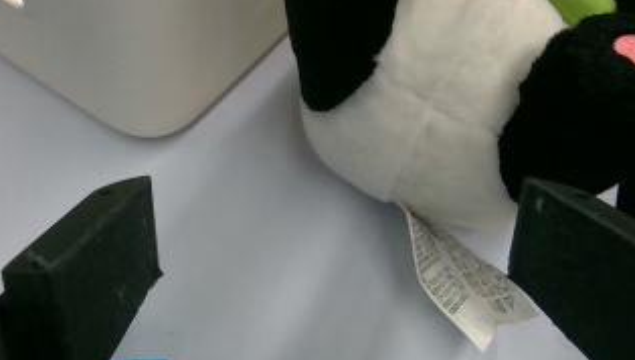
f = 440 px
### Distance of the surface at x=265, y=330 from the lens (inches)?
8.0 in

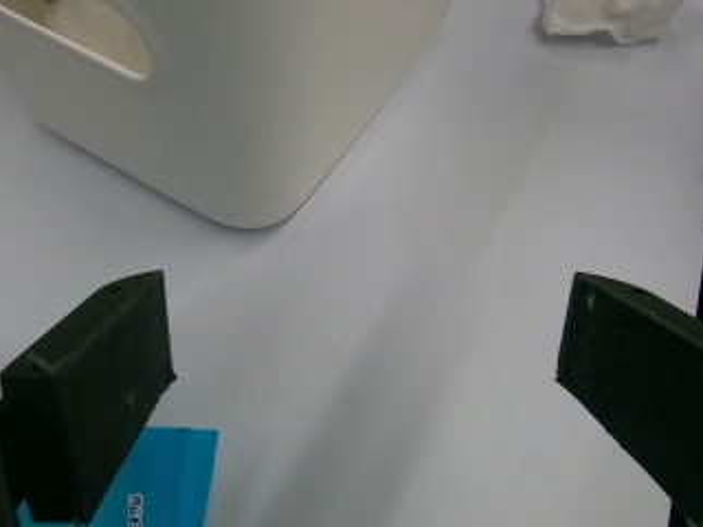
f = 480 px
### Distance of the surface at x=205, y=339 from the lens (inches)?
8.1 in

